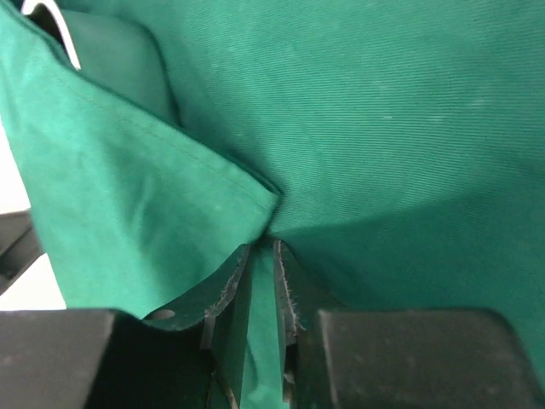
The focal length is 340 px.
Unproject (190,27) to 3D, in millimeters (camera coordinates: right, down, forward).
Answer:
(-40, -81, 151)

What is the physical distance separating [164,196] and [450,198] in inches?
4.50

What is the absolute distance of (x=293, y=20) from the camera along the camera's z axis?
0.401 ft

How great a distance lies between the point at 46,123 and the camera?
0.151m

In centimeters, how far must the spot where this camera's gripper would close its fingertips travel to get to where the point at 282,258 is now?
3.0

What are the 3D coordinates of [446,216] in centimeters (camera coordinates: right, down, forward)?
(5.4, 0.3, 10.7)

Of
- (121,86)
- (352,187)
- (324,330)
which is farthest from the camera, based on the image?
(121,86)

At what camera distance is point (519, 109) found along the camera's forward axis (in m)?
0.089

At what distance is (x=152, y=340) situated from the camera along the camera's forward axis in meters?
0.032

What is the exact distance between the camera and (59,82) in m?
0.140

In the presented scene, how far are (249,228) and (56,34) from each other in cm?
12.0

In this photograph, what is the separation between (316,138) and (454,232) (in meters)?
0.057

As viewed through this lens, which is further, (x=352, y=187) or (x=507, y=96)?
(x=352, y=187)

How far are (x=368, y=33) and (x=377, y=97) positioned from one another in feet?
0.066

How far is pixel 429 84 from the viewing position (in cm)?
10.1

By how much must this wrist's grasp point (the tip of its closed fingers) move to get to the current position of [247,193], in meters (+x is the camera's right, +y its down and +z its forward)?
(-0.007, -0.025, -0.012)

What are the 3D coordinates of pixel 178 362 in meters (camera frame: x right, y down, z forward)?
(-0.012, 0.019, 0.040)

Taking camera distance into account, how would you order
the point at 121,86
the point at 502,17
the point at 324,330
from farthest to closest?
the point at 121,86 → the point at 502,17 → the point at 324,330

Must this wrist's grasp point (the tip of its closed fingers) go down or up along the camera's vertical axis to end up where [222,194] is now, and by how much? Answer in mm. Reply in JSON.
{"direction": "up", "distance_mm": 24}

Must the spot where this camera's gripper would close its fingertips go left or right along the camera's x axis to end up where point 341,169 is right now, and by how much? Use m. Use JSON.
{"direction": "right", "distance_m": 0.028}

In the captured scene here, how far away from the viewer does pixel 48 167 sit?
164 mm

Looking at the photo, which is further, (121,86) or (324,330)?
(121,86)

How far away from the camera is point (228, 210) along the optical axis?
144 millimetres

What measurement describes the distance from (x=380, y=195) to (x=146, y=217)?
101 millimetres

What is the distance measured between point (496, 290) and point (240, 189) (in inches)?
3.74

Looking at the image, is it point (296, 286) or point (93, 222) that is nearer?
point (296, 286)

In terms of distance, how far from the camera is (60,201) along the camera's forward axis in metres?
0.172
